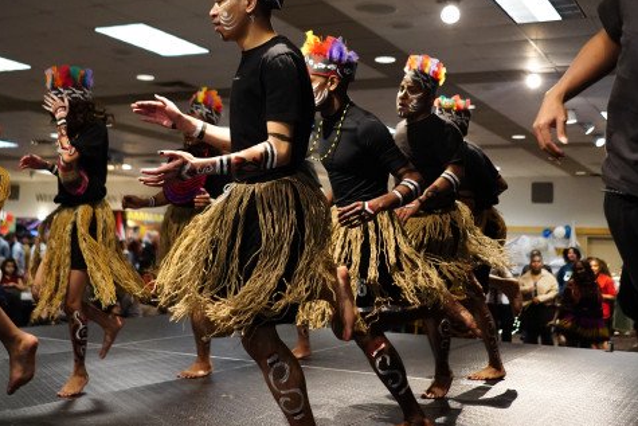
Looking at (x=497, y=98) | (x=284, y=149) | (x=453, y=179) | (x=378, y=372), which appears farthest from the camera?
(x=497, y=98)

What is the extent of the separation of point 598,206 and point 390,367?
18.9 metres

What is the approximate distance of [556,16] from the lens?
7.99 meters

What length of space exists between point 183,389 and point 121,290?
0.58 meters

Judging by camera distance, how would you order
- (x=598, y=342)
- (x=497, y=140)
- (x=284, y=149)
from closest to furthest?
(x=284, y=149) < (x=598, y=342) < (x=497, y=140)

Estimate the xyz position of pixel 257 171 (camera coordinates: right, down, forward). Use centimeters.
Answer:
(-18, -12, 243)

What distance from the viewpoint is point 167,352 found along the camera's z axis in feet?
16.5

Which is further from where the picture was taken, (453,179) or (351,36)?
(351,36)

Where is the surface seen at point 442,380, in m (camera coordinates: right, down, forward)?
(0.53, 0.72, 3.76)

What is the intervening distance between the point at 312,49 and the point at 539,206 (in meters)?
18.6

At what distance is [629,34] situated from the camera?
1765 mm

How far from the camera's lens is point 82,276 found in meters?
3.81

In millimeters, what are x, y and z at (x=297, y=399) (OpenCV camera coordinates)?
(-63, 524, 2423)

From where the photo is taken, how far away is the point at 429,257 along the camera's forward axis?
3638 mm

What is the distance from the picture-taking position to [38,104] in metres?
12.8

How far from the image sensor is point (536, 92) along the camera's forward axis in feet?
36.8

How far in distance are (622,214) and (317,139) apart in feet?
5.21

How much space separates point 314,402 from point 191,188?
4.30ft

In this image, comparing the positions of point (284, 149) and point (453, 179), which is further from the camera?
point (453, 179)

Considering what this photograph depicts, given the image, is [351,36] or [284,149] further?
[351,36]

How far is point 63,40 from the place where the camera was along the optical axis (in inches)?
352

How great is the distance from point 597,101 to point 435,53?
3.50 meters

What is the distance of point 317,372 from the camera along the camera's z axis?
4.38m
